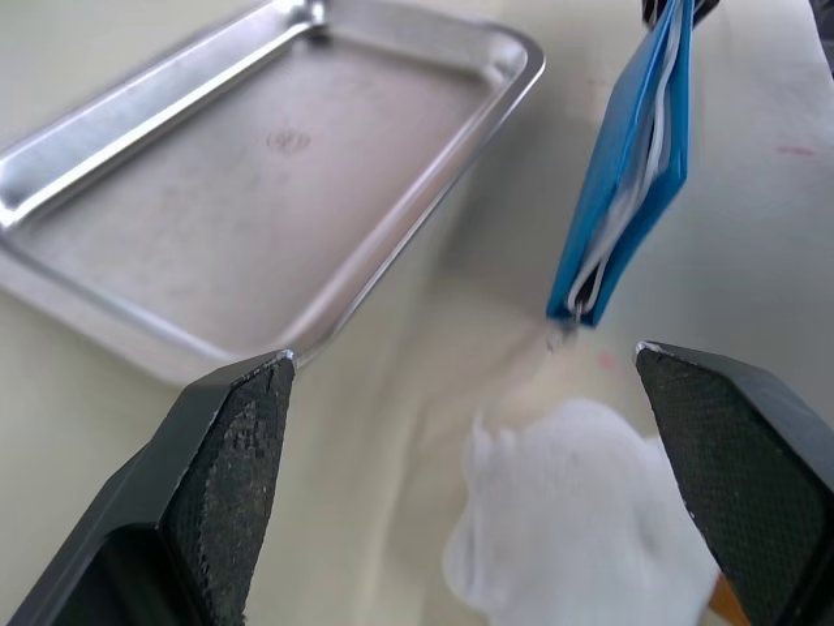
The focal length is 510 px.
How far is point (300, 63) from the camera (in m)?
0.356
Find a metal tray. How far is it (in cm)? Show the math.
Location: (206, 218)
Edges: (50, 314), (524, 37)
Size in the image = sqrt((524 - 50)^2 + (314 - 37)^2) = 549 px
Real size: about 29.4 cm
Depth = focal length * real size / size in the image = 510 * 29.4 / 549 = 27.3 cm
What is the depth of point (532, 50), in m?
0.307
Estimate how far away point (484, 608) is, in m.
0.152
